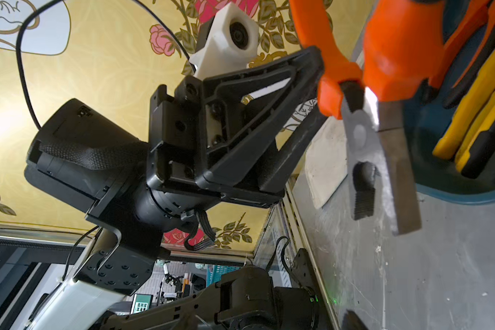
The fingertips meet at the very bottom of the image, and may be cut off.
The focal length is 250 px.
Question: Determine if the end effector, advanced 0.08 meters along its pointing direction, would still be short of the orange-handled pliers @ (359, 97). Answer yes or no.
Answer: No

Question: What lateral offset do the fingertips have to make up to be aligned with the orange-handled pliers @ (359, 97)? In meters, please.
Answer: right by 0.04

